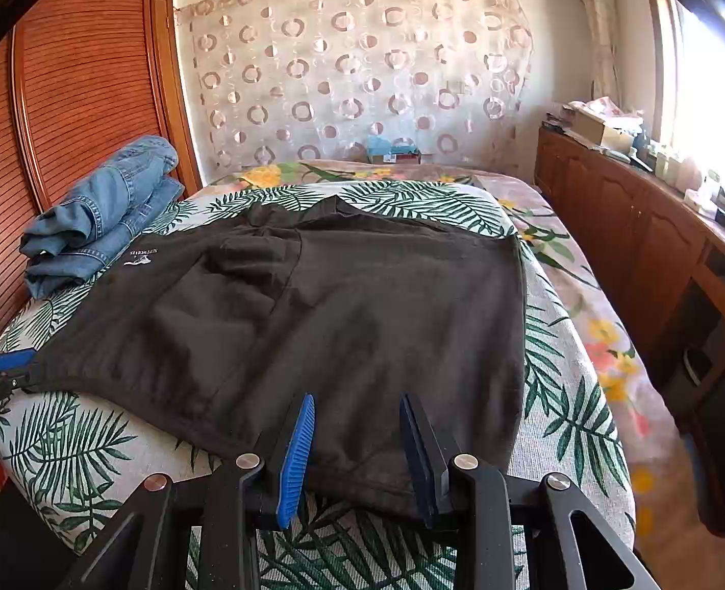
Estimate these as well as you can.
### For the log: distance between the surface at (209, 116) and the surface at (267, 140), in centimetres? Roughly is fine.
50 cm

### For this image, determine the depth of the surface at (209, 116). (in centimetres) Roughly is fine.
183 cm

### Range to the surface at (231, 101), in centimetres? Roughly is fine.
177 cm

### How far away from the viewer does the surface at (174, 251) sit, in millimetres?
305 mm

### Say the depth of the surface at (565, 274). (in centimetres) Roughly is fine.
70 cm

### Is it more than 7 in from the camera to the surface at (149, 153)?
yep

